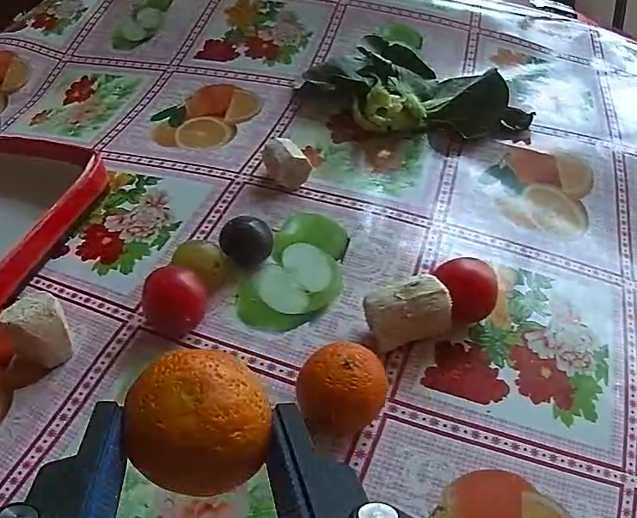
> Is the green fruit @ [199, 258] out past 20 cm from the camera? Return a boolean.
True
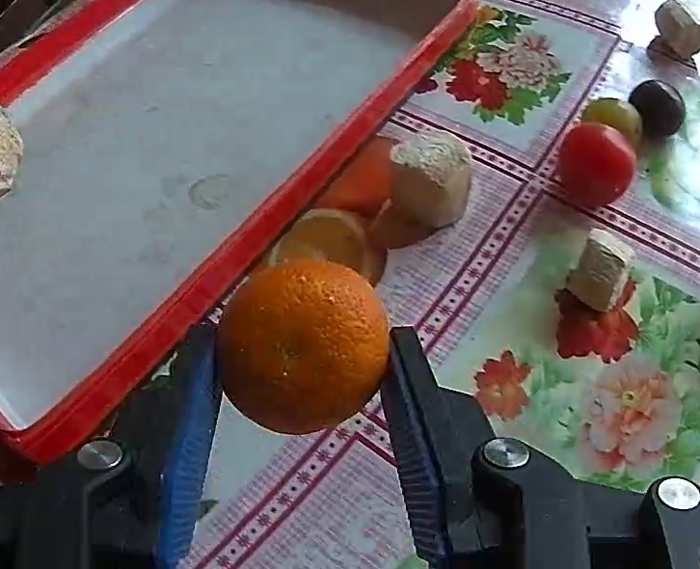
> Is the spot at pixel [614, 49] out past 50 cm from the camera? Return a boolean.
False
